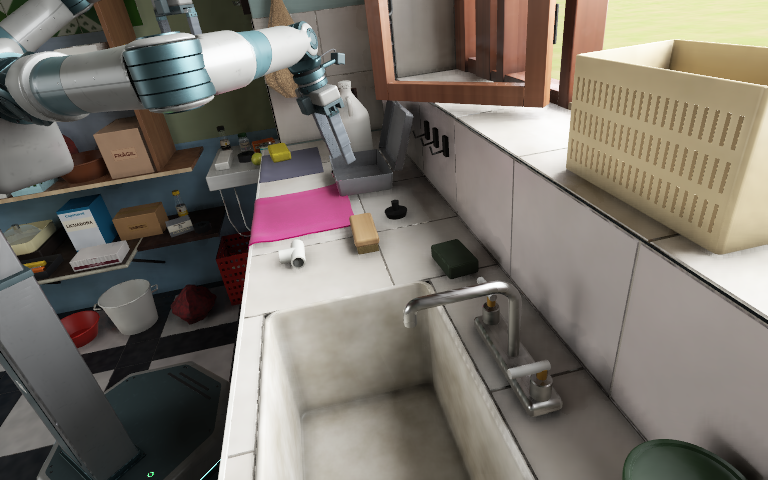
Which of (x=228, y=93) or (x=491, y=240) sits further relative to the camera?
(x=228, y=93)

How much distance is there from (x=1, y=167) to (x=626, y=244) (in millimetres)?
1147

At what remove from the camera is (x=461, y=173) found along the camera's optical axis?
1.022 meters

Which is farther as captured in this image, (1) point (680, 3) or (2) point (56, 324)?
(1) point (680, 3)

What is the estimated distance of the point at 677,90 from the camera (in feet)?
1.435

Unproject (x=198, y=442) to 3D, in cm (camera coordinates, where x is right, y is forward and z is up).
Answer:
(-56.8, 135.0, -62.0)

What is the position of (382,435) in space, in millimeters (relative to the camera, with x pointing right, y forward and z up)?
(-3, 901, -399)

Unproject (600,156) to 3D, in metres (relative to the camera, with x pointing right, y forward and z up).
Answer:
(0.282, 0.574, 0.109)

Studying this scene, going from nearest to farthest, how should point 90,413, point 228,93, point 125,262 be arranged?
point 90,413
point 125,262
point 228,93

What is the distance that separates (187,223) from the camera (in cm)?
216.4

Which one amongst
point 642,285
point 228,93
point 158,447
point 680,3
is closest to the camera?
point 642,285

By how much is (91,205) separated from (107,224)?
14.3cm

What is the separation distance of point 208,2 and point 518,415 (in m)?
2.148

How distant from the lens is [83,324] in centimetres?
237.1

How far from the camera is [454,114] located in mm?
1007

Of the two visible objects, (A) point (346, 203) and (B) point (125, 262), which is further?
(B) point (125, 262)

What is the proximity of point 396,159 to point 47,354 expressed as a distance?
104.1 centimetres

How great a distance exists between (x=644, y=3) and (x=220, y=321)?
62.729ft

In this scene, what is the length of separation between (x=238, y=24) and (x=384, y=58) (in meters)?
1.319

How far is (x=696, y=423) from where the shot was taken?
45.1 cm

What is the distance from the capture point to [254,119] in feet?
7.423

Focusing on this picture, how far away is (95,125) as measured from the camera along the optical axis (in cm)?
212.7

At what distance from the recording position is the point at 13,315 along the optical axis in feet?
3.256
